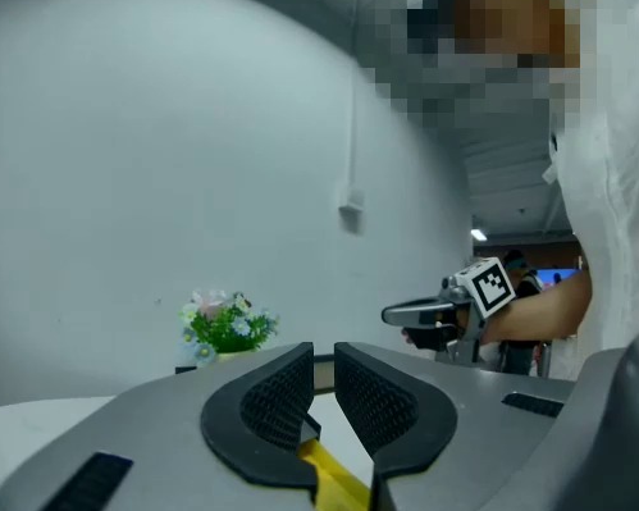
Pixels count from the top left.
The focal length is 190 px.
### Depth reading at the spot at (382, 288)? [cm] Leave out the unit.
77.9

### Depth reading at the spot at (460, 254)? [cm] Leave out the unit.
143.2

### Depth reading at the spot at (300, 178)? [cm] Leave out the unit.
55.2

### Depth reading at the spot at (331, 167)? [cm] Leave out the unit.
62.0

